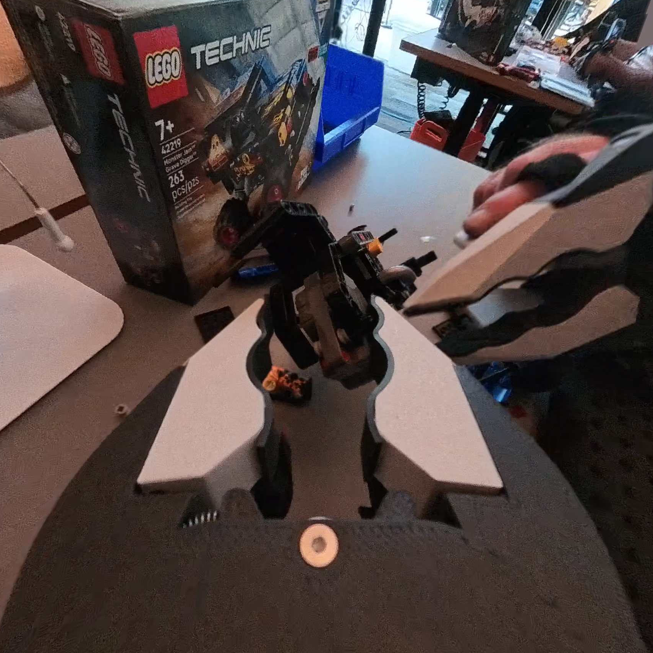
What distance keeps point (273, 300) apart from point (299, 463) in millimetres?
137

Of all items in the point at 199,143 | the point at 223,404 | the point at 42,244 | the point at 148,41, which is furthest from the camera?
the point at 42,244

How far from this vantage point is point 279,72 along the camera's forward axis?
254 millimetres

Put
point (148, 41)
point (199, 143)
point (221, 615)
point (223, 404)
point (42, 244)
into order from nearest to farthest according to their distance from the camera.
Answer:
point (221, 615)
point (223, 404)
point (148, 41)
point (199, 143)
point (42, 244)

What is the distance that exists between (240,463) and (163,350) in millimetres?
216

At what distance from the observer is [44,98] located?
17.0 centimetres

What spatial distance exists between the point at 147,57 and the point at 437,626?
22.4cm

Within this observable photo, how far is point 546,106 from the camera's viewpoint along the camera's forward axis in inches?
50.42

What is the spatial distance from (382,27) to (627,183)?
4.757 metres

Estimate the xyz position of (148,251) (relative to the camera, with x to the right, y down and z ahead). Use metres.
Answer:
(-0.139, -0.058, 0.237)

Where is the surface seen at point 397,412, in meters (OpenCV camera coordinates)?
(0.018, 0.022, 0.077)

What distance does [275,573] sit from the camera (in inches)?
1.78

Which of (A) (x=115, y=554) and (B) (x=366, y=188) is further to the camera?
(B) (x=366, y=188)

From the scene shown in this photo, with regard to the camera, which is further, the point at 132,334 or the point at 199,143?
the point at 132,334

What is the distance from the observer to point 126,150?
17.6 centimetres

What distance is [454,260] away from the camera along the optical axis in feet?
0.429

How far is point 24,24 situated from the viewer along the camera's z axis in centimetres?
14.5

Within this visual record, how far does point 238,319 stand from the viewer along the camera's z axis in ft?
0.374

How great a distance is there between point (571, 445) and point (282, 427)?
0.222 m

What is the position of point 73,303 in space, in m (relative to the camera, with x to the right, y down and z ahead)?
(-0.214, -0.019, 0.255)

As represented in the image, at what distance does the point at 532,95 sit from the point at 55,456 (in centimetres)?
166.9

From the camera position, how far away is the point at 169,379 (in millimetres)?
86

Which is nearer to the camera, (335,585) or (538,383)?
(335,585)
